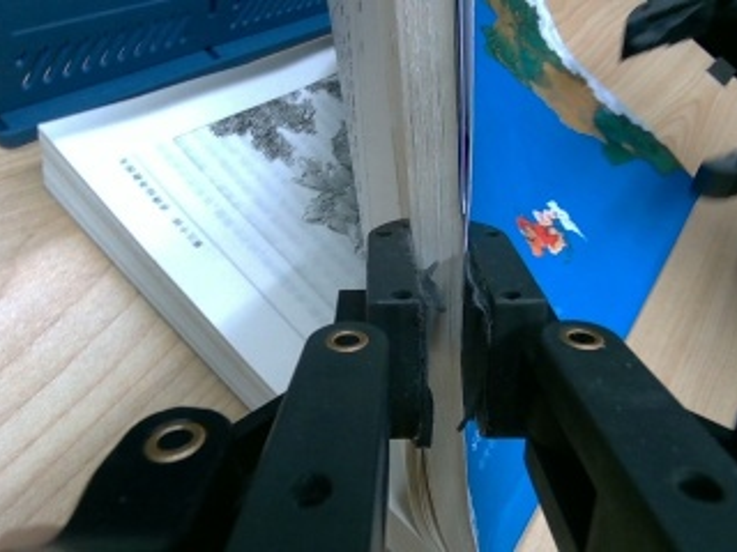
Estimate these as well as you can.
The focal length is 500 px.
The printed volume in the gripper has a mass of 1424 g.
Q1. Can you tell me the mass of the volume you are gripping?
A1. Its mass is 1424 g.

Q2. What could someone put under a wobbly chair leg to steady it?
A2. A folded piece of cardboard

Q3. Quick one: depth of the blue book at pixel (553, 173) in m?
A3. 0.23 metres

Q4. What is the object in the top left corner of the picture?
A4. It is a blue plastic container with slots in it, like a basket or tray.

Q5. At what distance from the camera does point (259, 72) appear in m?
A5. 0.20 metres

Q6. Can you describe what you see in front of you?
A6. My black gripper is closed around an upright section of a book's pages. To the left is a white page with a drawing of trees and vertical printed characters, and to the right is a bright blue cover with a small red and white picture. It all sits on a light wood-grain surface, with a blue slotted plastic container behind.

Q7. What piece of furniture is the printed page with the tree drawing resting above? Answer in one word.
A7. Table

